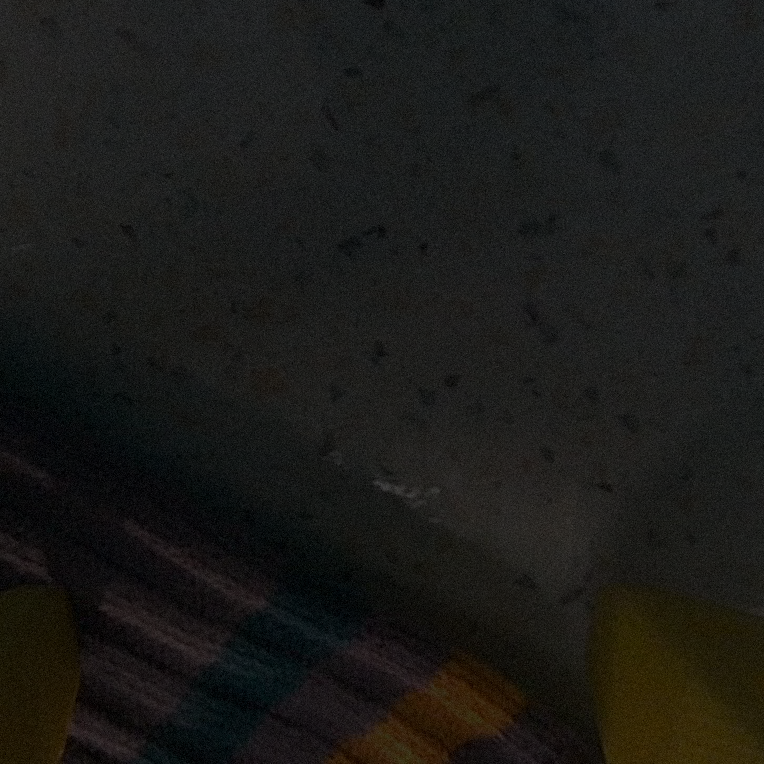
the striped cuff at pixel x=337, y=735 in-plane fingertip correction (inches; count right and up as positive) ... [+0.0, -0.7]
